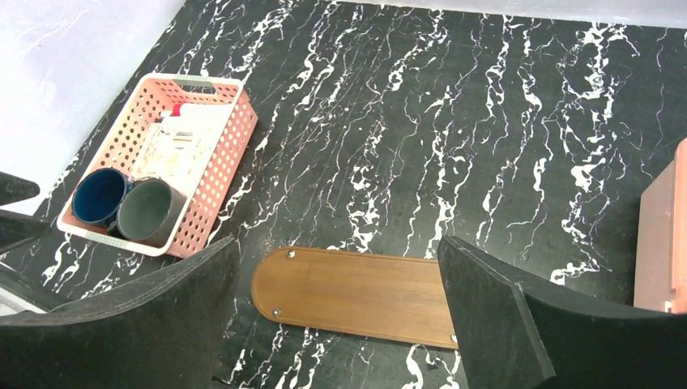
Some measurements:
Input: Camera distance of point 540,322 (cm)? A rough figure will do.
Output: 7 cm
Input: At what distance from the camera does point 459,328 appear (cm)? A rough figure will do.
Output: 12 cm
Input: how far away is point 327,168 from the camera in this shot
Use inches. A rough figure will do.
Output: 22 in
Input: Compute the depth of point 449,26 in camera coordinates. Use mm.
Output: 628 mm
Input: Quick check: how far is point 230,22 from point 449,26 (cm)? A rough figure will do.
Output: 46 cm
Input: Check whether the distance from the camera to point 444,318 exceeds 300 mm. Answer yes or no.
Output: yes
